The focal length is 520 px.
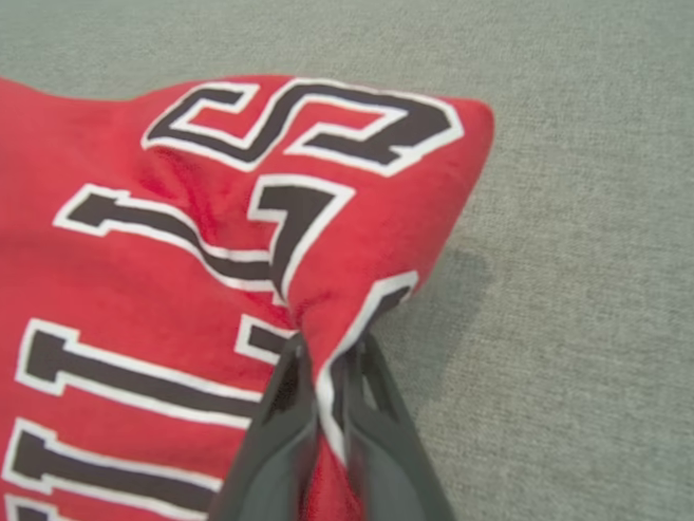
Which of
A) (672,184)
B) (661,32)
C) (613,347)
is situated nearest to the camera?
(613,347)

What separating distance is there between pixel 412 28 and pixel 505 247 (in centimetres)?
14.6

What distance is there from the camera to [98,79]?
25.9cm

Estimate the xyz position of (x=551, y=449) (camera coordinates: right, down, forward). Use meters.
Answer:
(0.046, 0.042, 0.116)

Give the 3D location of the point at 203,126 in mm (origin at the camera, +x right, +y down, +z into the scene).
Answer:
(-33, -31, 120)

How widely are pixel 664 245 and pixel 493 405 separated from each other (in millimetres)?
69

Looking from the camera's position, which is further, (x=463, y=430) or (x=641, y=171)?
(x=641, y=171)

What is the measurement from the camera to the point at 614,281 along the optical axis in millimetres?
143

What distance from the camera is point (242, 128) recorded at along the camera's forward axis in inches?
4.61

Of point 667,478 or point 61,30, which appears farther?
point 61,30

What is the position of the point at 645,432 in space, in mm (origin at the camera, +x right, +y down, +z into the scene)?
(66, 38, 116)

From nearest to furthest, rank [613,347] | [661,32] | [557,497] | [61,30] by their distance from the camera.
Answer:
[557,497], [613,347], [661,32], [61,30]

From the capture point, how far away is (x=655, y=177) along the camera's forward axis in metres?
0.167

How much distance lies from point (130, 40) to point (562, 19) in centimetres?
22.1

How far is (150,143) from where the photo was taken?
0.404 ft

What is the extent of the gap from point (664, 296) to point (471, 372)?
5.4 cm

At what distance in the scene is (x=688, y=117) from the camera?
185 millimetres

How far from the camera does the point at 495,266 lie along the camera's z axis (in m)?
0.150

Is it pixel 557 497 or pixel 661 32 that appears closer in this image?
pixel 557 497

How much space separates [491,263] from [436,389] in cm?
4.3

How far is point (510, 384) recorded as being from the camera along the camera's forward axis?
12.7cm

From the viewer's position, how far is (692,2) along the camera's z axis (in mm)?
249

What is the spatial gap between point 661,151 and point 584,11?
0.111 metres
